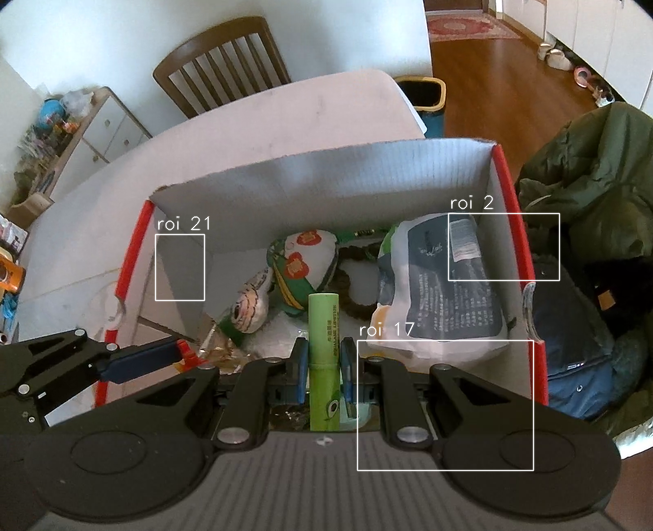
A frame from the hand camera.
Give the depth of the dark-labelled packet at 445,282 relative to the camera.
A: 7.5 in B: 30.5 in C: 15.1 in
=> A
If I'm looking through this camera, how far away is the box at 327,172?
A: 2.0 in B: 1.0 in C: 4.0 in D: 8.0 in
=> D
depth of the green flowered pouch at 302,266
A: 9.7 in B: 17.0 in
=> A
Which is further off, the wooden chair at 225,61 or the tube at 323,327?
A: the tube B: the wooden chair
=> B
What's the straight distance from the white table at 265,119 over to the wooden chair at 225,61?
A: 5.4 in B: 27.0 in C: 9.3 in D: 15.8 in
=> B
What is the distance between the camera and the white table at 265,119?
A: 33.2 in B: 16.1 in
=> B
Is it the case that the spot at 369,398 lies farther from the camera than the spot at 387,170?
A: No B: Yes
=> A
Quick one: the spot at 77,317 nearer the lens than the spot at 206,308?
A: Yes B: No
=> B
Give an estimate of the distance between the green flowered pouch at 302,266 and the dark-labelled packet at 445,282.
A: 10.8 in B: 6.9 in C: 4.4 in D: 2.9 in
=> C
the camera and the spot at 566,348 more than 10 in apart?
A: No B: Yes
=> B
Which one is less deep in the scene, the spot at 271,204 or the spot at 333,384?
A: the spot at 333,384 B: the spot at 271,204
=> A
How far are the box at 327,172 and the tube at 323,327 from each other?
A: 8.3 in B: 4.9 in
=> B
